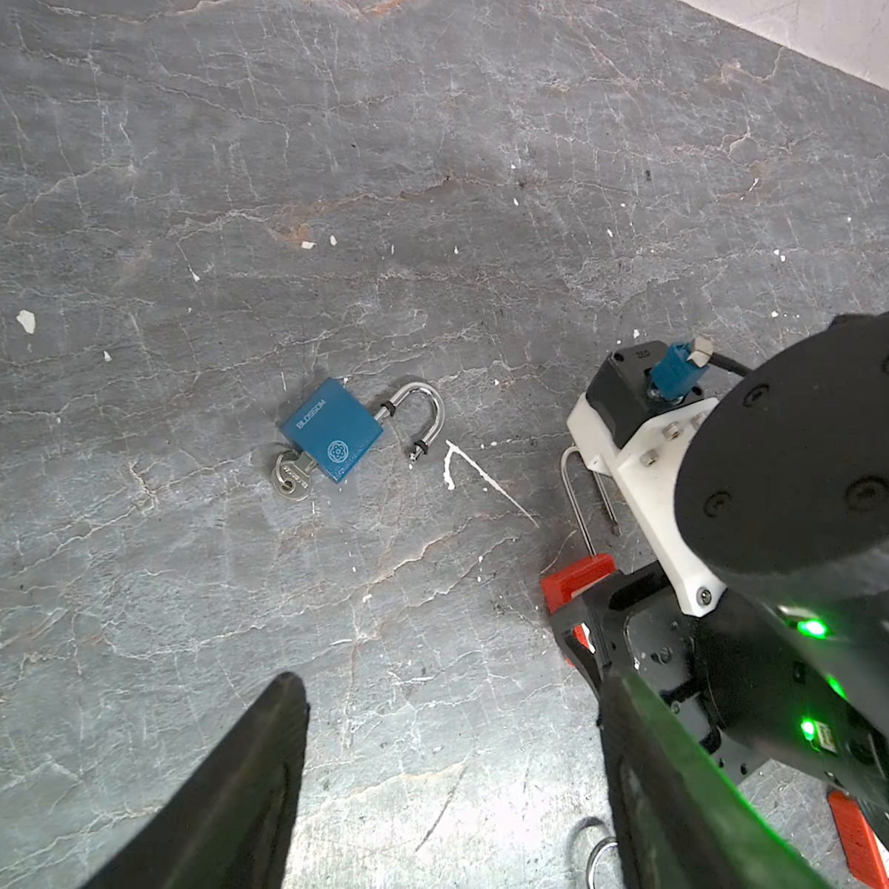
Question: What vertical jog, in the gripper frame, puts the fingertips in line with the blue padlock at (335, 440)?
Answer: Down by 2.8 centimeters

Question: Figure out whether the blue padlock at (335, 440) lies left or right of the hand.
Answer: Left

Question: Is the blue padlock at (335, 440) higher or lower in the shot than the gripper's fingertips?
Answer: Higher

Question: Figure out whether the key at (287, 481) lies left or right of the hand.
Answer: Left

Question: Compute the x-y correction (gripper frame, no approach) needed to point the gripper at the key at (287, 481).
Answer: Left by 7.8 centimeters, down by 4.4 centimeters

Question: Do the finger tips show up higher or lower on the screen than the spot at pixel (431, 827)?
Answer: Higher

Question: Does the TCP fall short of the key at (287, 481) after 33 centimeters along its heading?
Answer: Nope

